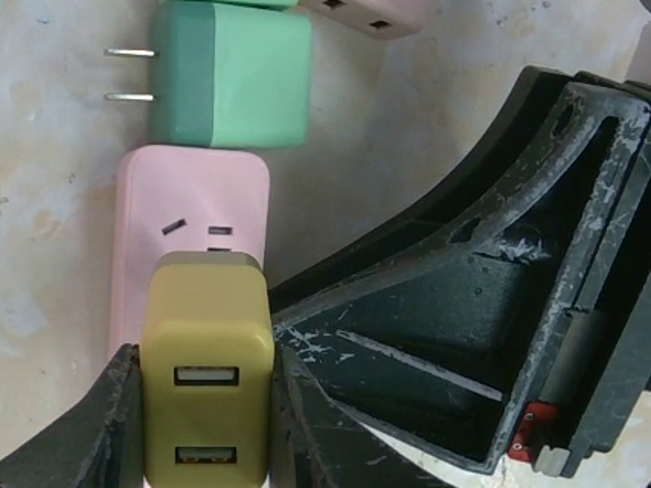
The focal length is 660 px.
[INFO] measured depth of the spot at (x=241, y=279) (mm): 140
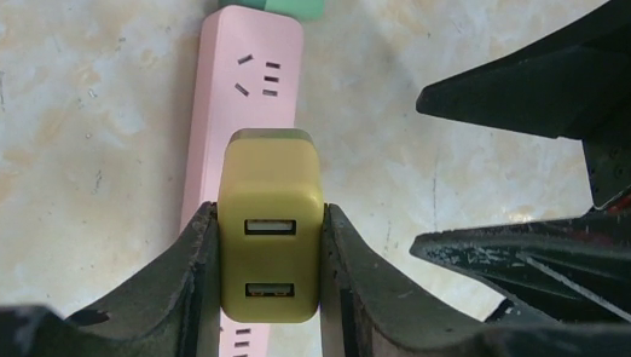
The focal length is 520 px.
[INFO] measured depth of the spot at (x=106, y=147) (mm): 235
